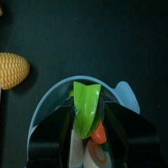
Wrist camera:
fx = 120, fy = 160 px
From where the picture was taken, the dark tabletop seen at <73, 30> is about 7.4 inches away.
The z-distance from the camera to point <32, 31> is 7.2 inches.
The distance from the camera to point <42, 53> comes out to 7.2 inches.
